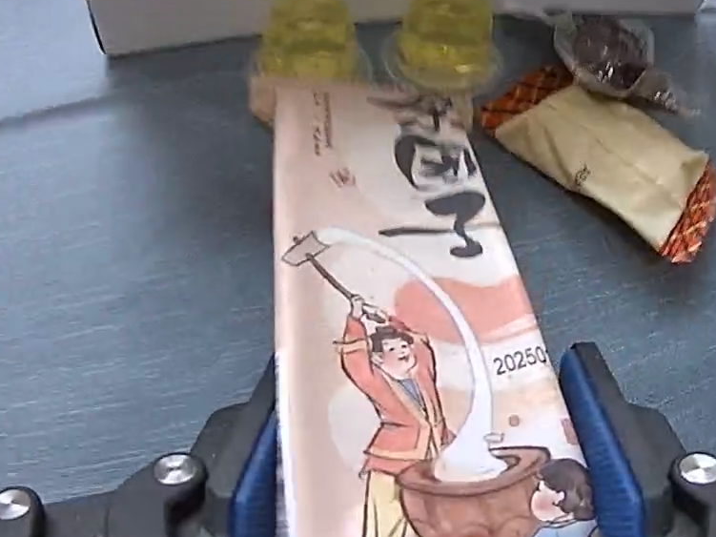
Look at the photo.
Q: Measure the beige packet located at x=605, y=152 for me, longest side. Give it in centimeters.
A: about 8.5 centimeters
